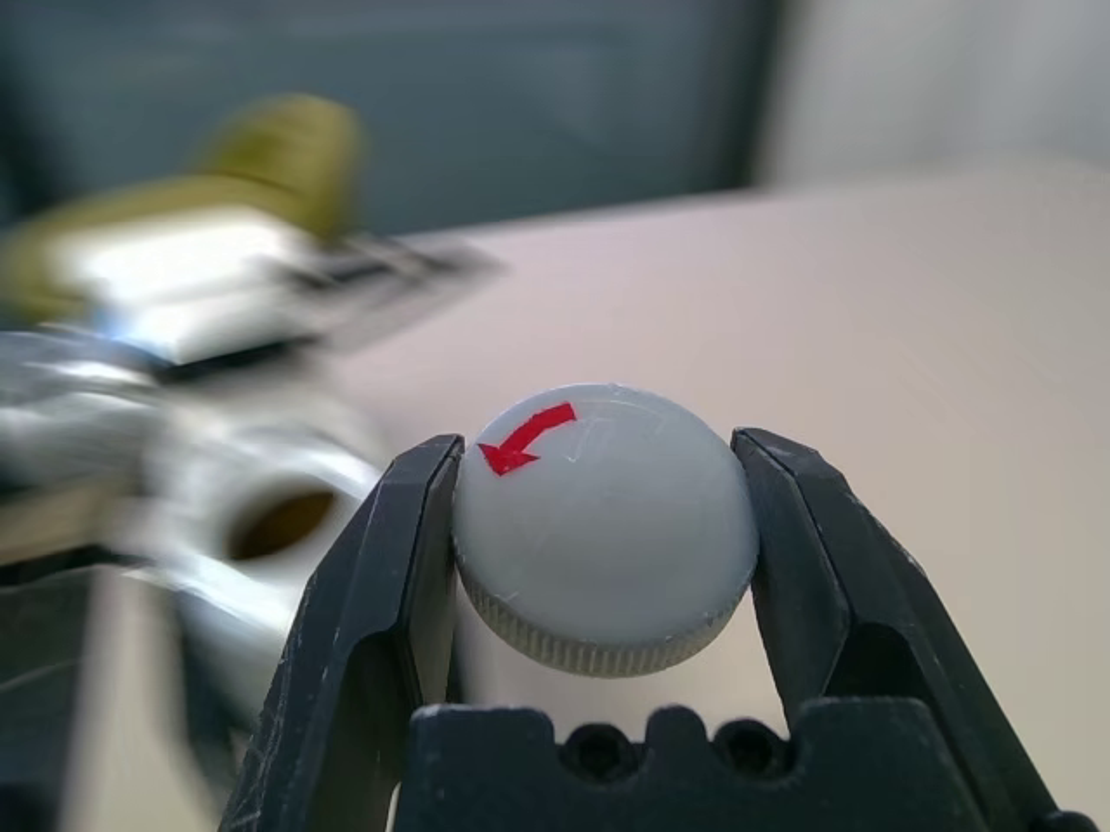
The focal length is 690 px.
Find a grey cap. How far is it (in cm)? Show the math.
Position in the image: (602, 526)
Endpoints: (453, 538), (754, 524)
Span in pixels = √((754 - 453)² + (538 - 524)²) = 301 px
Physical span ≈ 4.9 cm
Distance = focal length · physical span / span in pixels = 690 · 4.9 / 301 = 11.2 cm
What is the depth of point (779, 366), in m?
0.547
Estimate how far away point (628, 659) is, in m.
0.101
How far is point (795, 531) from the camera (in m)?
0.098
